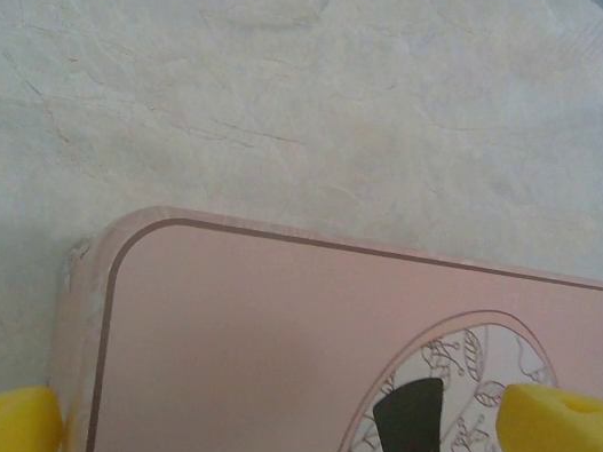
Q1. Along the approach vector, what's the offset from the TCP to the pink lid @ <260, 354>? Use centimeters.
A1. 1.5 centimeters from the fingertips.

